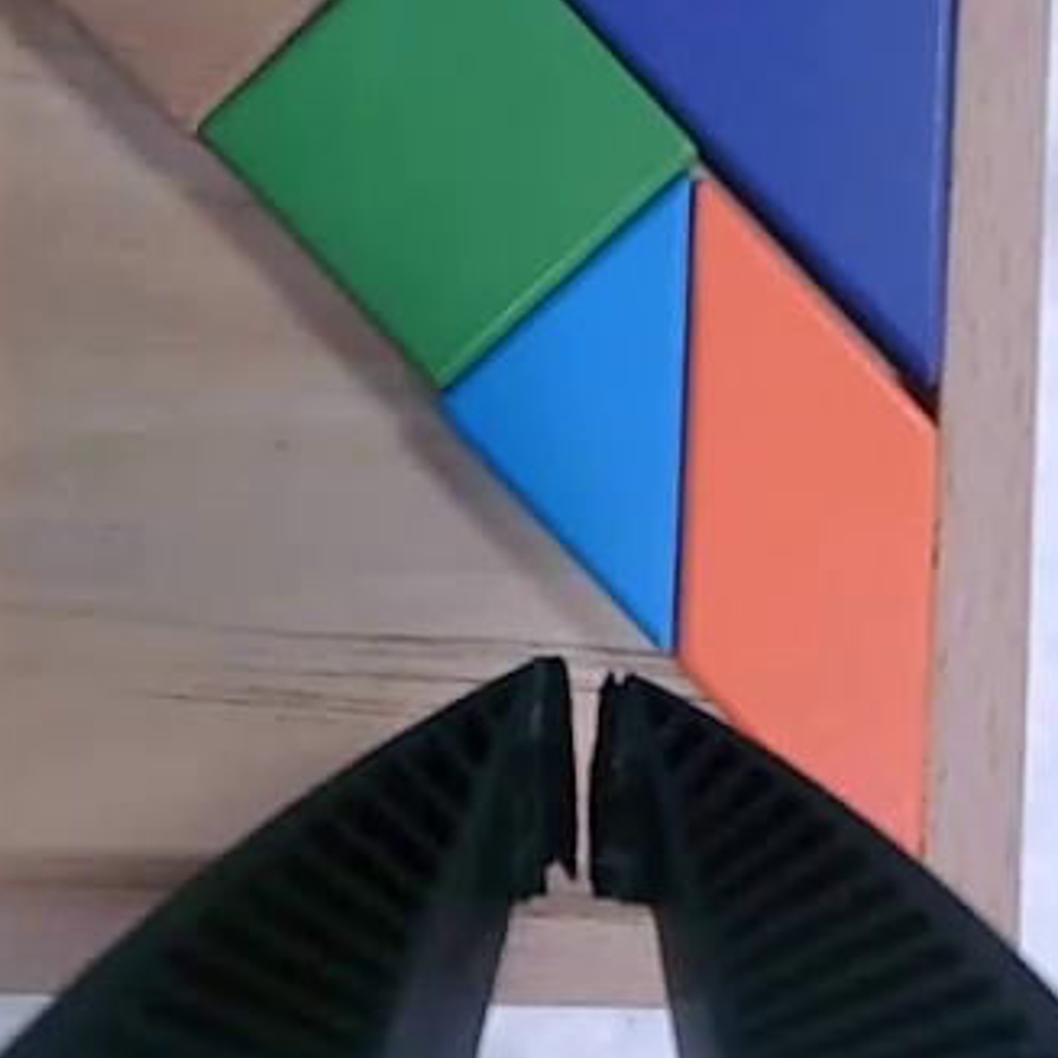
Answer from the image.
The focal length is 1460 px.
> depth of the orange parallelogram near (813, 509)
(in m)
Looks like 0.142 m.
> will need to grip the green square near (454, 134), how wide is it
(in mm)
That'd be about 34 mm.
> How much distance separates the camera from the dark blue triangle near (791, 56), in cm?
Estimated at 14.1 cm.
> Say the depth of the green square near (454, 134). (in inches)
Its depth is about 5.5 in.
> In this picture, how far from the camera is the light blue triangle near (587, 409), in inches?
Estimated at 5.6 in.
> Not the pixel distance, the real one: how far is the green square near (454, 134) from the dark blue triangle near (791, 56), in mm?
Around 33 mm, point to point.
